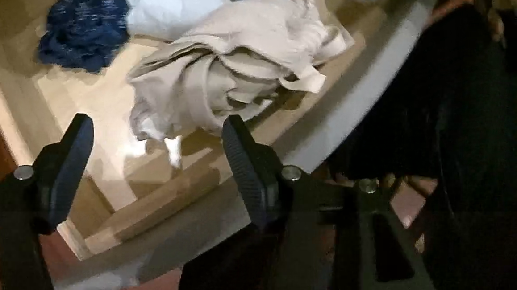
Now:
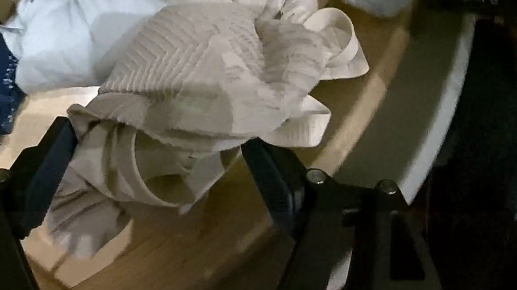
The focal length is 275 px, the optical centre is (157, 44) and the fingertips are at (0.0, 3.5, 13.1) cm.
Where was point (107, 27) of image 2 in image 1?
[195, 5]
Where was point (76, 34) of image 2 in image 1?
[174, 3]
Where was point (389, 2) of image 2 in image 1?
out of view
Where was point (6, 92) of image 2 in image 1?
[118, 30]
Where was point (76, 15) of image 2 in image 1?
out of view
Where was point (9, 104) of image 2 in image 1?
[117, 39]
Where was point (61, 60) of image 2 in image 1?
[161, 16]
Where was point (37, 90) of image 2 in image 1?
[138, 34]
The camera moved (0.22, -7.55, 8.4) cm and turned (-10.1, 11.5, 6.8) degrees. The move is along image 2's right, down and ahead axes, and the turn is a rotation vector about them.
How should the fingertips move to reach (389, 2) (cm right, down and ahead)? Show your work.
Same point in image 1: out of view, so can't triangulate
Depth by eye ≈ 11.7 cm
Right of the camera ≈ 13.6 cm
Down from the camera ≈ -2.5 cm
From the fingertips = (right, down, depth) − fingertips = (13.6, -2.5, 11.7) − (0.0, 3.5, 13.1) = (13.6, -6.0, -1.4) cm
Would closing now pinch that exact spot? no
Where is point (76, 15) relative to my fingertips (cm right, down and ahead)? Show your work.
Same point in image 1: out of view, so can't triangulate
Depth by eye ≈ 13.6 cm
Right of the camera = (x − centre x) × depth / focal length = (76 − 157) × 13.6 / 275 = -4.0 cm
Down from the camera = (y − centre y) × depth / focal length = (15 − 44) × 13.6 / 275 = -1.4 cm
From the fingertips = (right, down, depth) − fingertips = (-4.0, -1.4, 13.6) − (0.0, 3.5, 13.1) = (-4.0, -4.9, 0.5) cm
Would closing now pinch that exact spot? no
